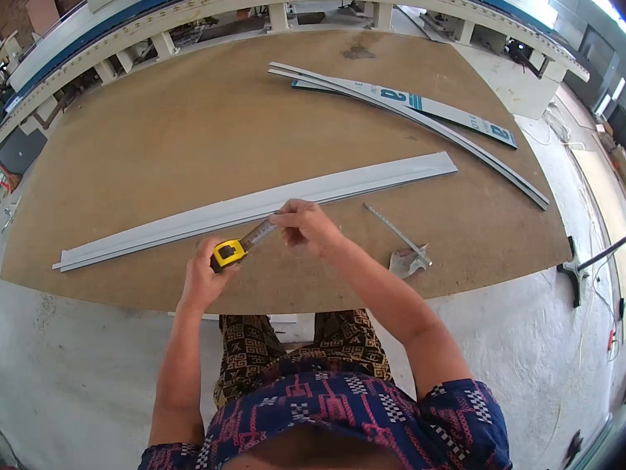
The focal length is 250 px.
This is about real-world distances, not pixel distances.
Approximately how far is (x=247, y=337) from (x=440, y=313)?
92.8 cm

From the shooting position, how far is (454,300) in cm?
109.0

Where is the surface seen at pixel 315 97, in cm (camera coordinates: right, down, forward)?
(1.4, -42.4, 70.6)

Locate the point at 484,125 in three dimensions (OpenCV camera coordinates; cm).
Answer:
(61.9, -37.3, 68.3)

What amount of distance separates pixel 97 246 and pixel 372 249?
65.0 cm

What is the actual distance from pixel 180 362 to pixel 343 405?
0.26 metres

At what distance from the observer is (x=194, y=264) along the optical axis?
37.5 centimetres

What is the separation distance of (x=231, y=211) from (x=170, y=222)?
0.451 feet

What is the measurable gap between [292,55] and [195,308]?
996 mm

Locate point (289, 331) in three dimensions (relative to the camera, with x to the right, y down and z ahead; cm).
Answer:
(-9.2, 40.4, 100.6)

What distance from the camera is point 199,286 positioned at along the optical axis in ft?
1.22

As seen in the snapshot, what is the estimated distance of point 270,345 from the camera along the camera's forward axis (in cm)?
55.8

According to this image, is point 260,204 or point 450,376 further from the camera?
point 260,204

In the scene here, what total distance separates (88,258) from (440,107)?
1.15 m

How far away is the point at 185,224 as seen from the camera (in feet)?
1.55

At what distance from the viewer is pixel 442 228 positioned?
55.3cm

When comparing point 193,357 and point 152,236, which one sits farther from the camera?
point 152,236

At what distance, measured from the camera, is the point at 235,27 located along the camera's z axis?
1042mm

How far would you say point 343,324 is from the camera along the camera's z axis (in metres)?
0.53

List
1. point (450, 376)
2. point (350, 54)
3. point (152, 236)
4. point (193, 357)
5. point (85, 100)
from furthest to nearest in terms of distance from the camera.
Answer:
point (85, 100)
point (350, 54)
point (152, 236)
point (193, 357)
point (450, 376)

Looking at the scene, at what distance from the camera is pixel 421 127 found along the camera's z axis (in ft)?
2.19

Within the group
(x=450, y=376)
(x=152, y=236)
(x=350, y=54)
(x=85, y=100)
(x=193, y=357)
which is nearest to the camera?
(x=450, y=376)
